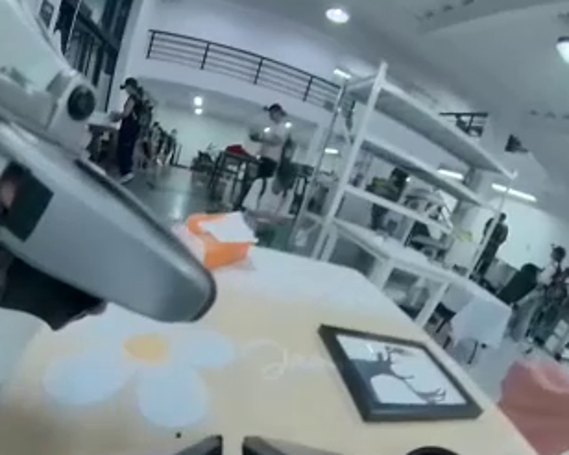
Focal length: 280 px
less depth (the spot at pixel (361, 402) vs the spot at pixel (156, 56)):
the spot at pixel (361, 402)
depth to the spot at pixel (37, 409):
12cm
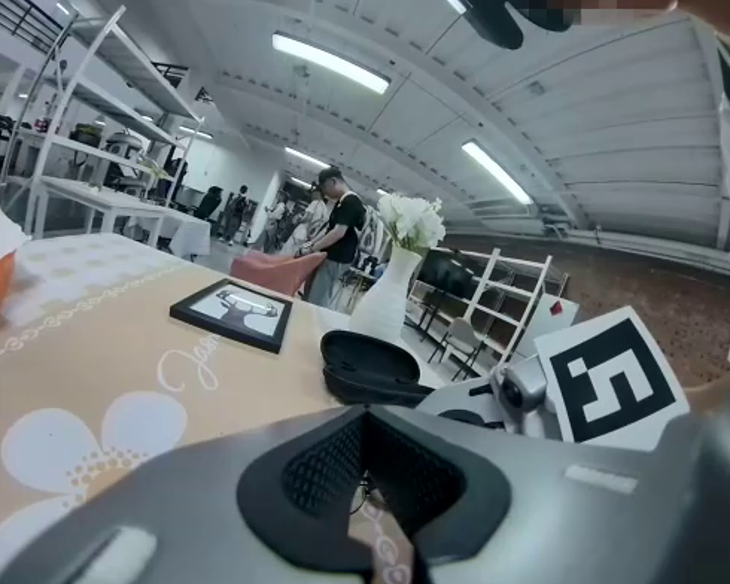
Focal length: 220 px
less depth (the spot at pixel (392, 373) vs the spot at pixel (547, 282)):
the spot at pixel (392, 373)
depth to the spot at pixel (464, 189):
399cm
